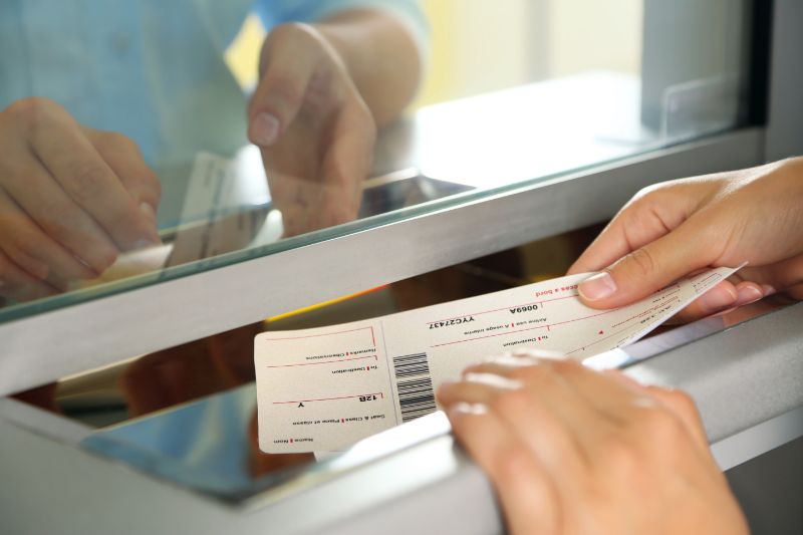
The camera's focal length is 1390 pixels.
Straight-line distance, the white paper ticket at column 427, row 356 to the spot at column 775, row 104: 278 millimeters.
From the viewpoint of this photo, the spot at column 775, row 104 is 682 millimeters away.
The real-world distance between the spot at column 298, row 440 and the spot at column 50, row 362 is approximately 89 millimeters.
